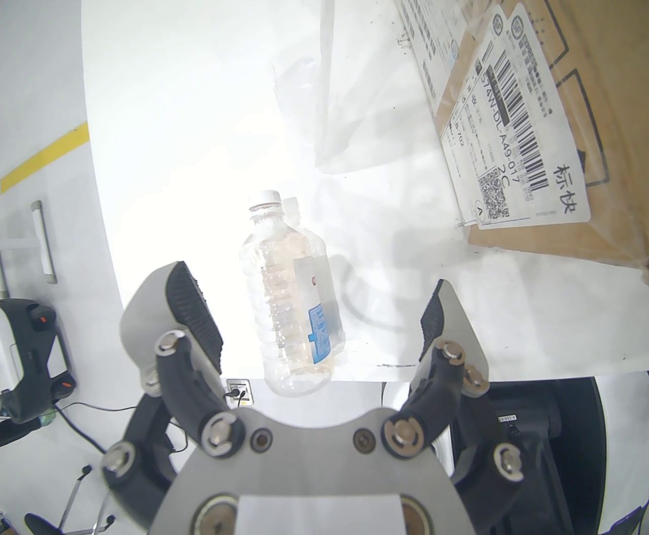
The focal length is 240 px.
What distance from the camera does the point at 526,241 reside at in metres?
0.102

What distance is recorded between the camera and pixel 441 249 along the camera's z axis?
7.82 inches

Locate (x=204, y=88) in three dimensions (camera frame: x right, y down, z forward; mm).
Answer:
(-110, -179, 230)

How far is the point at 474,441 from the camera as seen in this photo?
0.065 meters

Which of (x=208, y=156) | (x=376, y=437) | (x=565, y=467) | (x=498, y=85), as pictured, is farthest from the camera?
(x=565, y=467)

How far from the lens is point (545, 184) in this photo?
0.263 ft

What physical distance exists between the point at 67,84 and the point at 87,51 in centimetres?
138.5

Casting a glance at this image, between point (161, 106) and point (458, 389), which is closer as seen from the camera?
point (458, 389)

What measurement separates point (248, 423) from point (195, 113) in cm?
28.4

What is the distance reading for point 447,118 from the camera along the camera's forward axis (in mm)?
146

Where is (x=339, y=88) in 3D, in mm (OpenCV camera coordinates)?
(20, -154, 199)

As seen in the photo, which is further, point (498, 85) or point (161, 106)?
point (161, 106)

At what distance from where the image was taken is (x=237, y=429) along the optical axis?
0.189 feet

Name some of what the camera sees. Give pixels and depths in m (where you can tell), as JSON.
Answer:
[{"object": "clear ribbed bottle", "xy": [288, 303]}, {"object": "white counter", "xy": [178, 126], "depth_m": 0.243}]

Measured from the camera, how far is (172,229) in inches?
10.44

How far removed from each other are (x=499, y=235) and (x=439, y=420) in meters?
0.107

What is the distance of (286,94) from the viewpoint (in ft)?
0.693

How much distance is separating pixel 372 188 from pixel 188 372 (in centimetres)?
18.9
